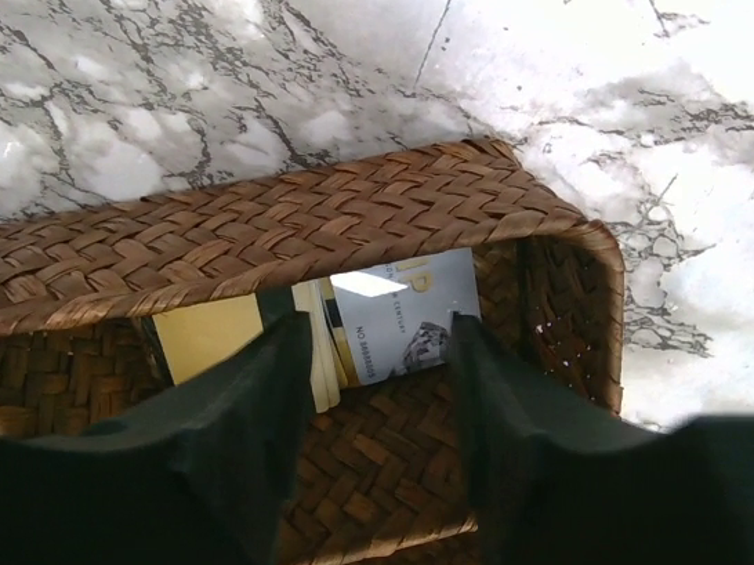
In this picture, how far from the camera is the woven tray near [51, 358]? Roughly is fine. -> roughly 15 centimeters
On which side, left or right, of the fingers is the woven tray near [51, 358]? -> left
